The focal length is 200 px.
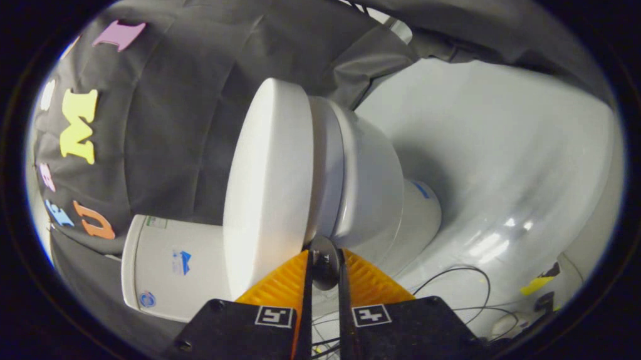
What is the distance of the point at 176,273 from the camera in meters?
0.347

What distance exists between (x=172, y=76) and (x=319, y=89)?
701 millimetres

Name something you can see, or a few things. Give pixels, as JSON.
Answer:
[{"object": "white lid", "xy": [269, 185]}, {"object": "seat", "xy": [328, 151]}]

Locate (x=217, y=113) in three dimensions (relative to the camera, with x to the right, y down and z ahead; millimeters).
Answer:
(-468, -341, 780)

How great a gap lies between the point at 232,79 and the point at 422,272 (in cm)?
102.9

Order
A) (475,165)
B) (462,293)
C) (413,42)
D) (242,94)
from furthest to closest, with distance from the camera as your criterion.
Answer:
(242,94), (413,42), (475,165), (462,293)

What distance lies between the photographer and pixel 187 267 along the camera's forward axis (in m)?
0.387

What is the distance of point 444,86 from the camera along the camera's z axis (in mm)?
440

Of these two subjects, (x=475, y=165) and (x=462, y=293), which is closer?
(x=462, y=293)

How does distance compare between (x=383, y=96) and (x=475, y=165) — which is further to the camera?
(x=383, y=96)

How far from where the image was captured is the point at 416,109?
53.0 cm

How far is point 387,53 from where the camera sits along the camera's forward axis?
1.997 ft

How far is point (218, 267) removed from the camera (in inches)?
17.06

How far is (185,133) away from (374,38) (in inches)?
36.84

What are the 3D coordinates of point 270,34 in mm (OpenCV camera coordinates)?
(-218, -686, 601)

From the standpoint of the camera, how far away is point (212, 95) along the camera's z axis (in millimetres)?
718

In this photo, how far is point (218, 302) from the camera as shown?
6.8cm

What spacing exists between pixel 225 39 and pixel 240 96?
1.078 ft
